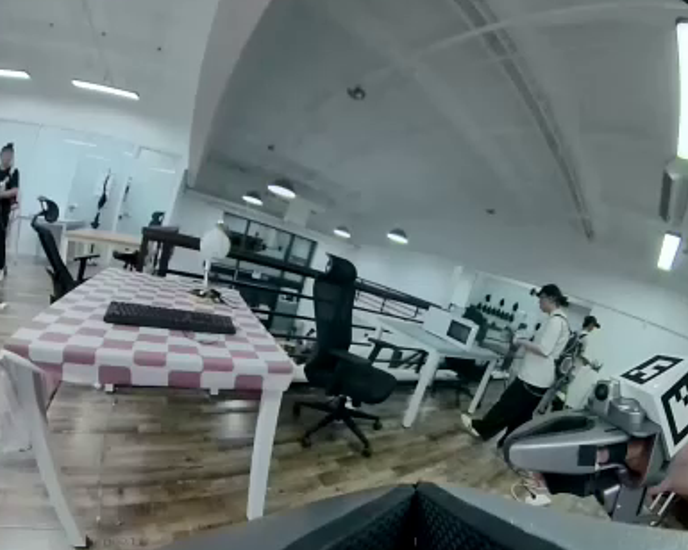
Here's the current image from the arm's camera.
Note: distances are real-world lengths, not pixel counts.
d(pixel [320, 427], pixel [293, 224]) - 6.15 m.
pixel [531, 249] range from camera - 4.85 m.
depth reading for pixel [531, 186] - 3.95 m.
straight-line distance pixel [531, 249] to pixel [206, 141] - 5.88 m.
